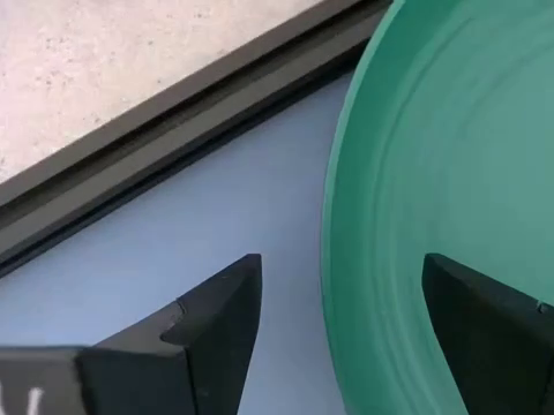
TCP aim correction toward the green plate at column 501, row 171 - 2 inches to the right, 1 inch up
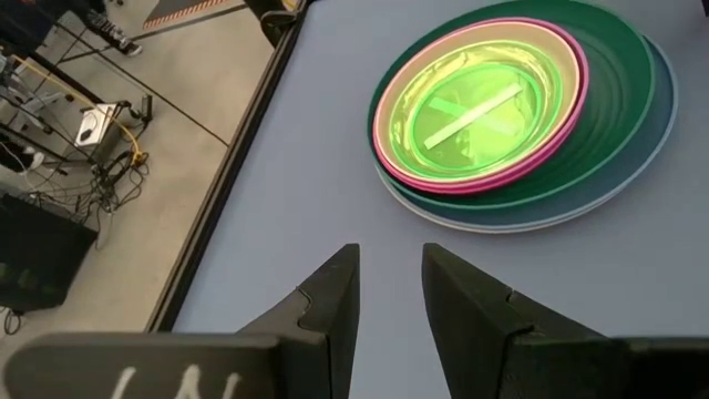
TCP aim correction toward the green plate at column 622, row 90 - 8 inches to the right, 2 inches up
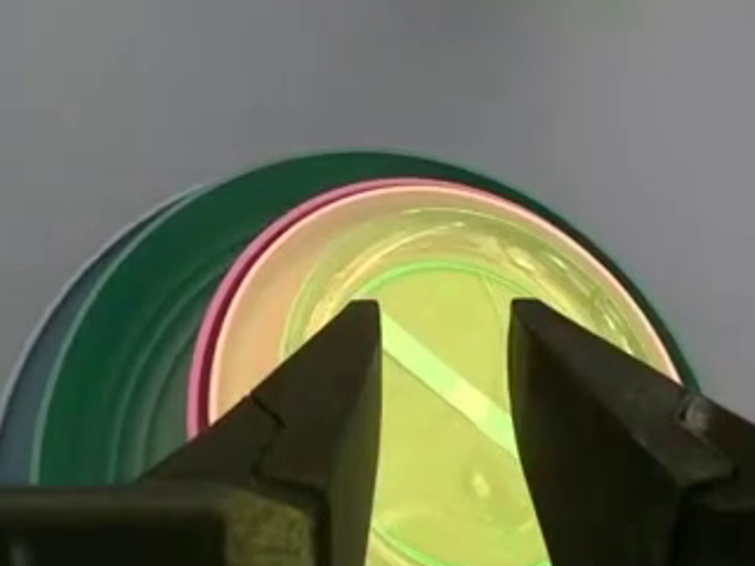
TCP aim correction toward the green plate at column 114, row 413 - 4 inches to the left, 4 inches down
